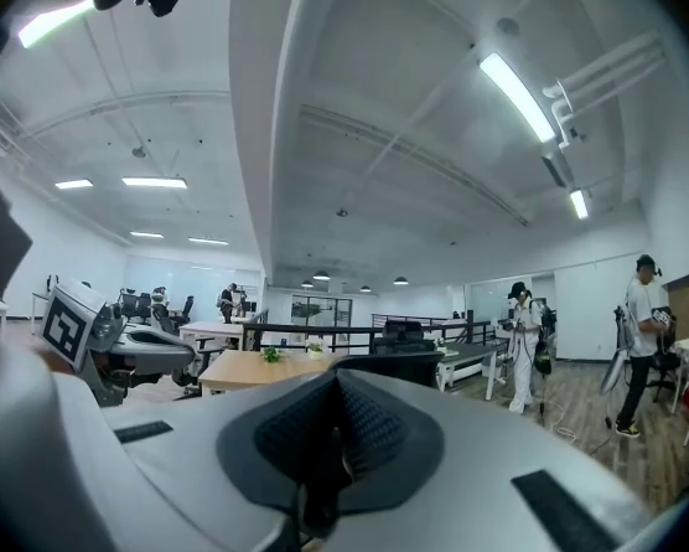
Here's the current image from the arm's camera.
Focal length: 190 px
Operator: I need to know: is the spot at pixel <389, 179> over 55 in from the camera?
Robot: yes
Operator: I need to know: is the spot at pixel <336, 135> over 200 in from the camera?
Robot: no
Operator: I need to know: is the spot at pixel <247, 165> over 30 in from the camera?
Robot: yes
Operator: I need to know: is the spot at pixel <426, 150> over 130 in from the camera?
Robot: no
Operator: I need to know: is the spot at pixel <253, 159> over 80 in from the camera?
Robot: no
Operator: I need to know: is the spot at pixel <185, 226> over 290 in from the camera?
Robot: no
